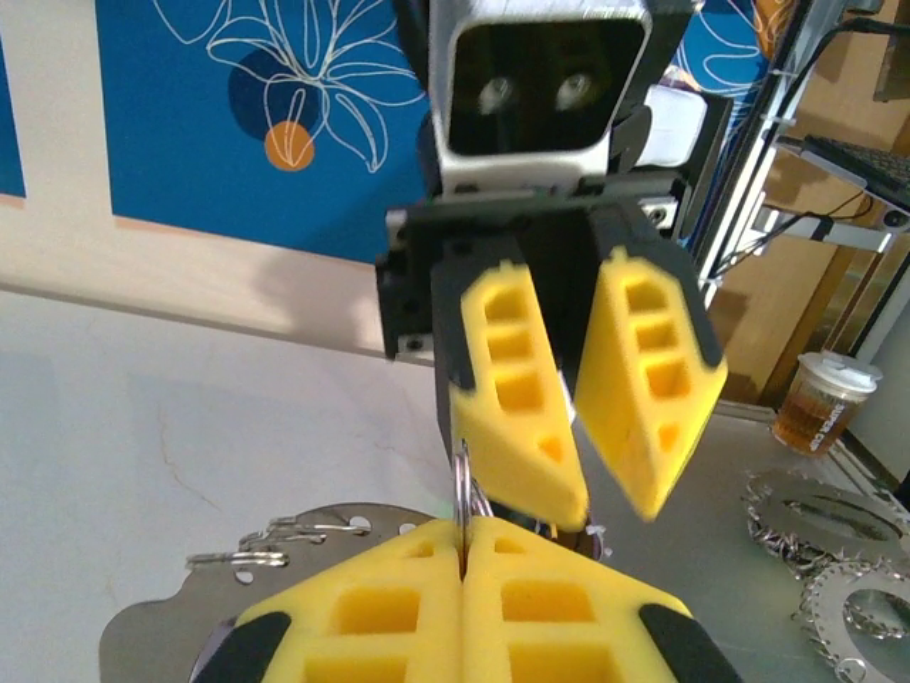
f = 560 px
The longest visible dimension of the cup at (832,383) is 14.5 cm.
Relative to the camera, the cup at (832,383) sits at a depth of 72.4 cm.
